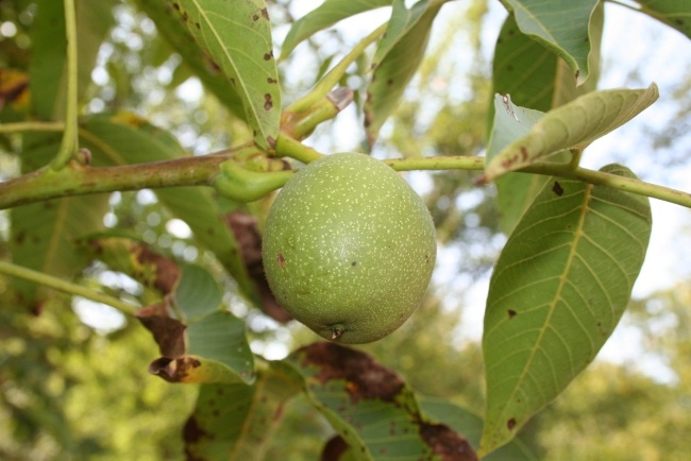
the green walnut fruit seen at column 348, row 249 grasp width = 4 cm.
